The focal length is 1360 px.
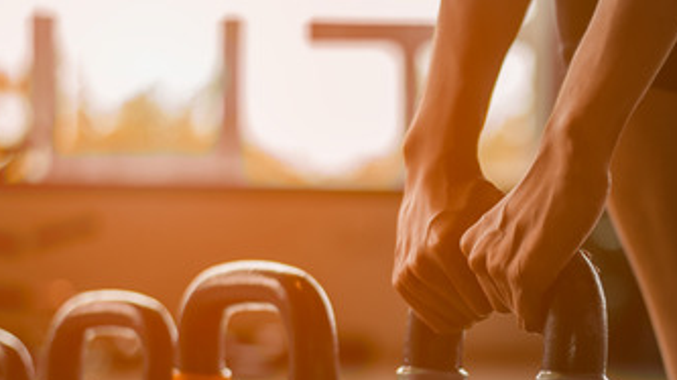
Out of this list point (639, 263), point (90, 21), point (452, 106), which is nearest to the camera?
point (452, 106)

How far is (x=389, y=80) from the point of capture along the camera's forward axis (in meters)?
4.08

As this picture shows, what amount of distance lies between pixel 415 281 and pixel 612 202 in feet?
1.02

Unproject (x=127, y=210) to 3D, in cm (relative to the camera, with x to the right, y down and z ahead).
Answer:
(-64, 6, 428)

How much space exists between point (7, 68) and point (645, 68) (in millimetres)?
3480

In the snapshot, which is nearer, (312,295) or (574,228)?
(574,228)

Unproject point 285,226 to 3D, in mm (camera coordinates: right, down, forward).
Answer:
(-162, 115, 4297)

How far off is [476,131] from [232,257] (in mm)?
3400

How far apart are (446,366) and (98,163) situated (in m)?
3.50

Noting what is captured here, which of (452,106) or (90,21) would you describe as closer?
(452,106)

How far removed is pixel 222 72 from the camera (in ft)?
13.5

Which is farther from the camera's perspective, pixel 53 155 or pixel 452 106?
pixel 53 155

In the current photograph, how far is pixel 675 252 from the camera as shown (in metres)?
1.09

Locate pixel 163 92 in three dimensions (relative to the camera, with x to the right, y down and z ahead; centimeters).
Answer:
(-51, -29, 410)

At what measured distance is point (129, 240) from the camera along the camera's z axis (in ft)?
14.0

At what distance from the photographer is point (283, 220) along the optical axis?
4298 millimetres

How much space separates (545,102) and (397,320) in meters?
0.84

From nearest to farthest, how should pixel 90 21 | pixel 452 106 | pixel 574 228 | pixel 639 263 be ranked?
1. pixel 574 228
2. pixel 452 106
3. pixel 639 263
4. pixel 90 21

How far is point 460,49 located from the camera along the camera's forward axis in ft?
3.12

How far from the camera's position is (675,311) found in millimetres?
1091

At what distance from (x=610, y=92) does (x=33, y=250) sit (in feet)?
9.42

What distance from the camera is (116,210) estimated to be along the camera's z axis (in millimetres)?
4280

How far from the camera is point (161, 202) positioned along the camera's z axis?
168 inches
